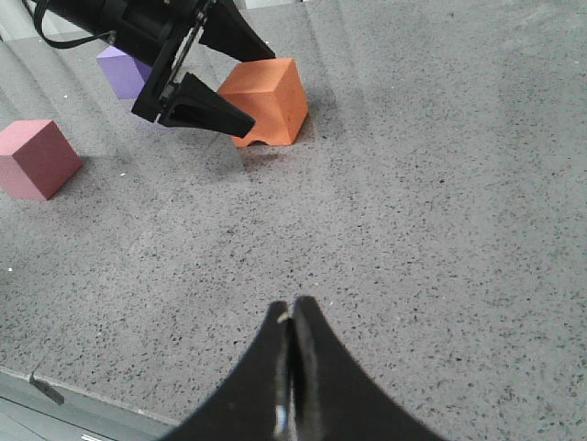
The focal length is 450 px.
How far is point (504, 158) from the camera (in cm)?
34.6
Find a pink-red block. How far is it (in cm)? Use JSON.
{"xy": [39, 160], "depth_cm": 45.4}
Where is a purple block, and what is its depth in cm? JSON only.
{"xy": [127, 73], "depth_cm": 58.4}
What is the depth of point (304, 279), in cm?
30.8
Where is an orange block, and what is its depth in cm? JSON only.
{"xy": [266, 87], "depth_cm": 39.8}
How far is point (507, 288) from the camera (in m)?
0.27
